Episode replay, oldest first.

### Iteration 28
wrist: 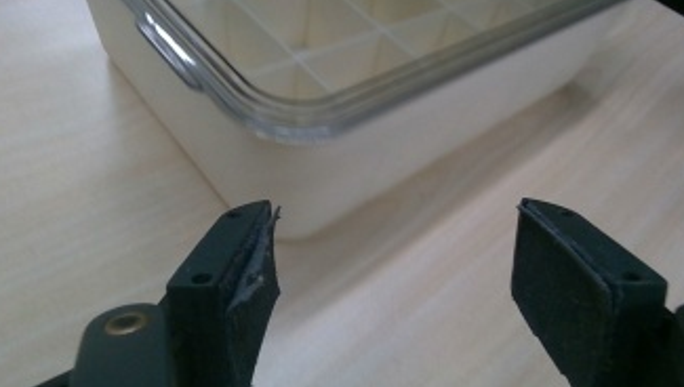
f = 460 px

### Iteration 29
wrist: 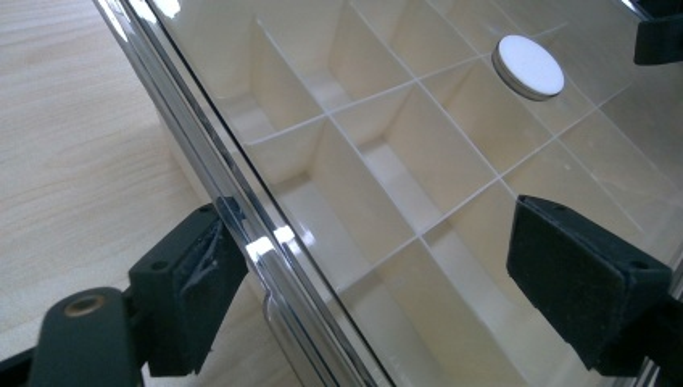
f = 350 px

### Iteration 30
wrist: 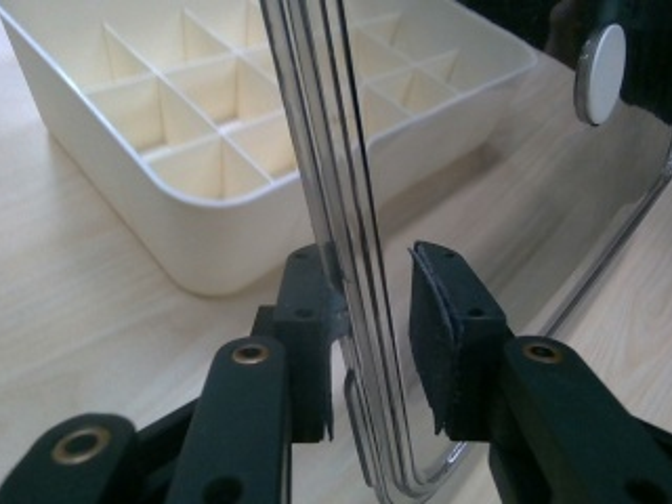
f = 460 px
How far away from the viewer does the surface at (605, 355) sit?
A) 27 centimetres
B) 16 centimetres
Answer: A)
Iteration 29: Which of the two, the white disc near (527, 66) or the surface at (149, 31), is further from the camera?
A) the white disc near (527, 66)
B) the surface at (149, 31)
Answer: A)
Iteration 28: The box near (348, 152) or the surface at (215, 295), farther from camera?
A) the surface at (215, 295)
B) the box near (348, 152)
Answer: B)
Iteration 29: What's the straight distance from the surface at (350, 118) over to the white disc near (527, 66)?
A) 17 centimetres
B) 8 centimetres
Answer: B)
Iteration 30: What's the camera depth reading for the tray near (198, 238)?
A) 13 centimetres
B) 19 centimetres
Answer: B)
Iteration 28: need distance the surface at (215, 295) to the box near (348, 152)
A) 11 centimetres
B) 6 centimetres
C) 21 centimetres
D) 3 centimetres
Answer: A)
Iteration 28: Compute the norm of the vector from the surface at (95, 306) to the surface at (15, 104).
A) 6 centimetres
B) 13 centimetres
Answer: B)
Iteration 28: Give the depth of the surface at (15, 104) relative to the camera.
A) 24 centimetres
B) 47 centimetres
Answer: A)
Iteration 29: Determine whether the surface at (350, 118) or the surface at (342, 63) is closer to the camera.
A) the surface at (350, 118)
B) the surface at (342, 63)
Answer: A)
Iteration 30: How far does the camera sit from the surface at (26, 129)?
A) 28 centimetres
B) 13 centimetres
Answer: A)
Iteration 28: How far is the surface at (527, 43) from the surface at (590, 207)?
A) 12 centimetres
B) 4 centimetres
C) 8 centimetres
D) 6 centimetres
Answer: A)
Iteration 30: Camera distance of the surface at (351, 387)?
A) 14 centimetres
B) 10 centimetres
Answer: B)
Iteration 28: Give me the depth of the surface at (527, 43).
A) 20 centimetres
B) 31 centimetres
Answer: A)
